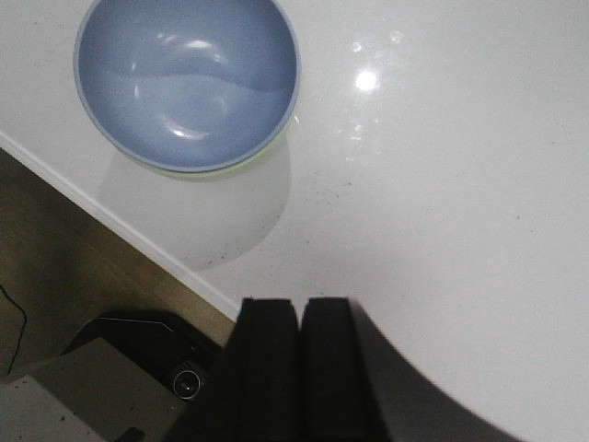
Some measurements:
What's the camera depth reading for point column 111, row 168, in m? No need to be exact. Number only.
0.34
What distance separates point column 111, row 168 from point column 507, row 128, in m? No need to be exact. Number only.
0.30
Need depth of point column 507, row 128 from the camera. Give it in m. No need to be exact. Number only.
0.34
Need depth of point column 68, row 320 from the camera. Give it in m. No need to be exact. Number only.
1.05
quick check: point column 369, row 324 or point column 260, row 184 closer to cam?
point column 369, row 324
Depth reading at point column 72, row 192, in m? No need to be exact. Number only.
0.34
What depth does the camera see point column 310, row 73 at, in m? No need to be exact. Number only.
0.36
